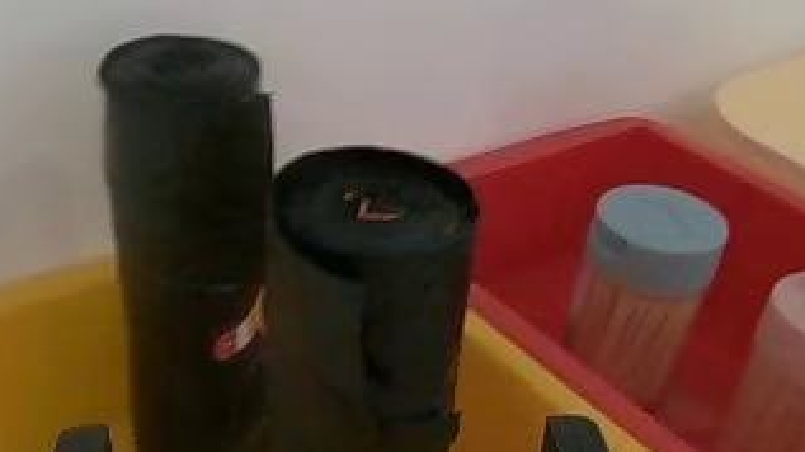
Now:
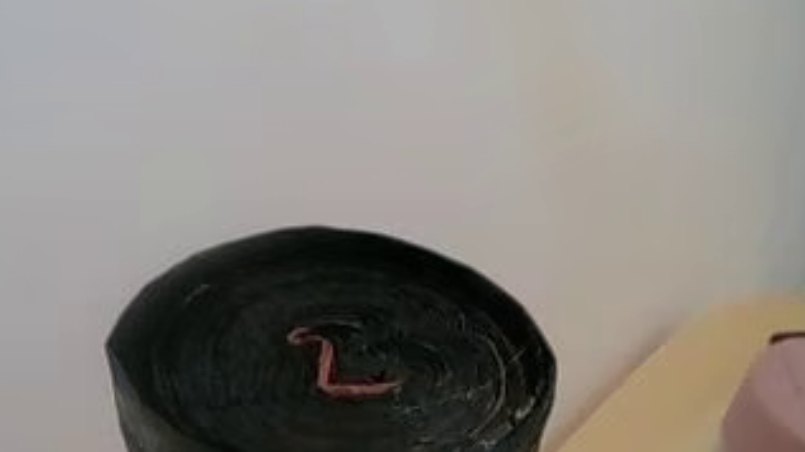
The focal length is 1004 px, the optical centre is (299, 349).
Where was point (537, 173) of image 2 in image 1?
out of view
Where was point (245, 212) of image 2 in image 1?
out of view
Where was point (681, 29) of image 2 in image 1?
out of view
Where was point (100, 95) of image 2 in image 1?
out of view
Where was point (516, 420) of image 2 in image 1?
on the gripper
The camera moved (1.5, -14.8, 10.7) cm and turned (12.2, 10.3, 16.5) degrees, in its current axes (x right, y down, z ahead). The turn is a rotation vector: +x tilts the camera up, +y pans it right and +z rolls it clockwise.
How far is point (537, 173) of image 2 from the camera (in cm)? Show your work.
Match in image 1: out of view, so can't triangulate
Estimated depth ~ 46.3 cm
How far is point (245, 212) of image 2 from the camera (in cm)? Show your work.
Match in image 1: out of view, so can't triangulate
Estimated depth ~ 31.7 cm
